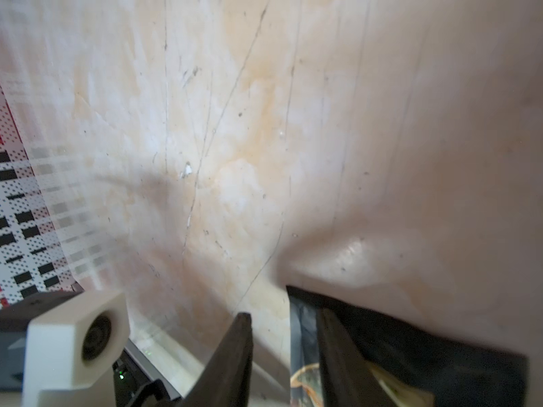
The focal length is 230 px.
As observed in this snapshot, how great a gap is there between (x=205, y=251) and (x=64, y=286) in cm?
58.8

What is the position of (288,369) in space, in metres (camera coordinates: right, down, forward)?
(0.010, 0.084, 0.124)

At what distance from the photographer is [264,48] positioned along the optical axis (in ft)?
0.27

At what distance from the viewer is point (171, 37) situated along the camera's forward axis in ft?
0.36

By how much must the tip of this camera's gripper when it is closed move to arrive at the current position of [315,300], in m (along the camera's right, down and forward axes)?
(0.014, -0.011, 0.003)

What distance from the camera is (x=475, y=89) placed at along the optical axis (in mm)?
52

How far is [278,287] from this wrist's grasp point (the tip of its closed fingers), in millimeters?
21

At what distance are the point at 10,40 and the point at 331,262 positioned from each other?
1.445 feet

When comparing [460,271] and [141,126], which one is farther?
[141,126]

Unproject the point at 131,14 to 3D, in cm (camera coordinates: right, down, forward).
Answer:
(-7.6, -9.5, 12.6)

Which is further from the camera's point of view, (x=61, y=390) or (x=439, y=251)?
(x=61, y=390)

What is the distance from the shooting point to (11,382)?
9.9 centimetres

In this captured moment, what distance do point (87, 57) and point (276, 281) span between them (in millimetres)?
202

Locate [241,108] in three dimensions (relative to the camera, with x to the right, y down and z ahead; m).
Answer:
(-0.012, -0.037, 0.096)

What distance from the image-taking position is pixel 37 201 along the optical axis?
0.48 meters

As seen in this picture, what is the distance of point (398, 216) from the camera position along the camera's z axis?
0.07 metres

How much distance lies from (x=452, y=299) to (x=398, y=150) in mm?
45

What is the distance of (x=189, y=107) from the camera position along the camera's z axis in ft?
0.38

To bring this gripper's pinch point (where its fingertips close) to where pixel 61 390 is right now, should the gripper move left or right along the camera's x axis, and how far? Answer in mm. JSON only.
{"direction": "left", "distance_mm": 94}

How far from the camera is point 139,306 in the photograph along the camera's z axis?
0.851 feet

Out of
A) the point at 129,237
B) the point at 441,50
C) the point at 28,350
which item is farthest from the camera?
the point at 129,237

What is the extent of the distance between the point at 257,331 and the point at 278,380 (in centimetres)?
2.9

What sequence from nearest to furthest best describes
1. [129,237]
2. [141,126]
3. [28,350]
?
[28,350], [141,126], [129,237]

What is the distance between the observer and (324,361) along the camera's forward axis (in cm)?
8.2

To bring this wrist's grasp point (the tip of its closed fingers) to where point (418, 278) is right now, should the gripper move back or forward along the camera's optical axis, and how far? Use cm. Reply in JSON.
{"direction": "back", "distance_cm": 2.4}

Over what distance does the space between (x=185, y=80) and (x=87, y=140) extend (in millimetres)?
168

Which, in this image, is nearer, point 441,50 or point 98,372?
point 441,50
